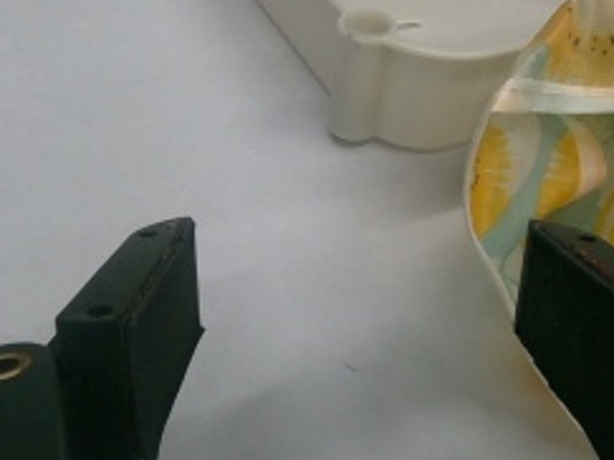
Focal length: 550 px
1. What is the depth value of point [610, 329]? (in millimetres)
about 74 mm
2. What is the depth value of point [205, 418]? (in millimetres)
about 113 mm
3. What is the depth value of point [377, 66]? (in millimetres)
about 147 mm
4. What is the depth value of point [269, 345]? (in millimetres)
about 125 mm
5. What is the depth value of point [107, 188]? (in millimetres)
about 151 mm
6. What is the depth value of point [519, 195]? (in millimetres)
about 97 mm
